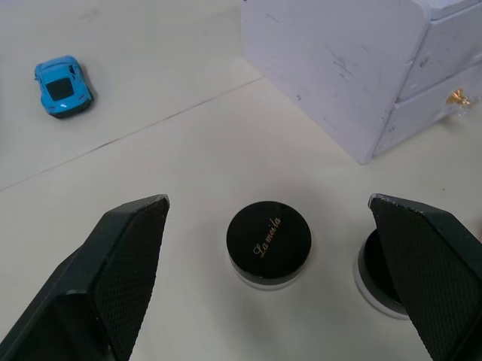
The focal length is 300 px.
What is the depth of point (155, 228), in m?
0.088
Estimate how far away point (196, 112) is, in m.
0.286
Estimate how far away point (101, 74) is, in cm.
33.2
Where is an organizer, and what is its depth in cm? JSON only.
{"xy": [355, 67], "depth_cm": 19.9}
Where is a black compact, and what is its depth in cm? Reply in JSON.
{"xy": [269, 240], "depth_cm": 17.7}
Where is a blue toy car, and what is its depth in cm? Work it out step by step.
Location: (62, 83)
Edges: (41, 94), (83, 79)
Size in the image = √((83 - 41)² + (94 - 79)²) = 45 px
Real size ≈ 4.1 cm
Depth = focal length × real size / size in the image = 300 × 4.1 / 45 = 27.3 cm
